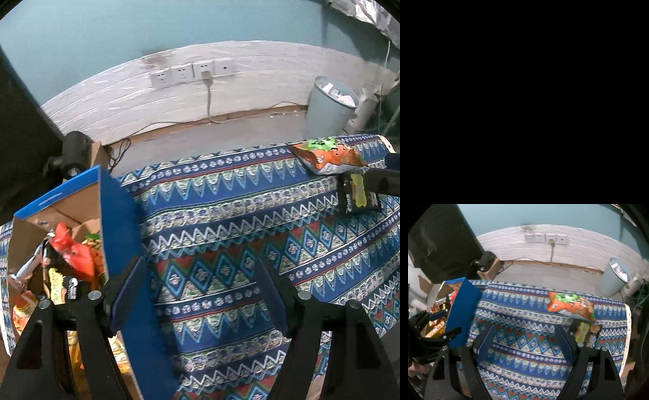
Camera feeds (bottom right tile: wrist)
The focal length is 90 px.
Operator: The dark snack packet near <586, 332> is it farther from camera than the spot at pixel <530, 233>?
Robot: no
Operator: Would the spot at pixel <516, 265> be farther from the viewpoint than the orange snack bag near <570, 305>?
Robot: yes
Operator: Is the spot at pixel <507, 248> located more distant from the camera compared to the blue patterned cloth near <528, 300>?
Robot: yes
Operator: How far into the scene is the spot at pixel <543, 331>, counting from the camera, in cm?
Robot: Roughly 27.0 cm from the viewpoint.
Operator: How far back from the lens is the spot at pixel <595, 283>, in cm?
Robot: About 65.8 cm.
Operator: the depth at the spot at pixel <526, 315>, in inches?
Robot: Looks like 11.7 in.
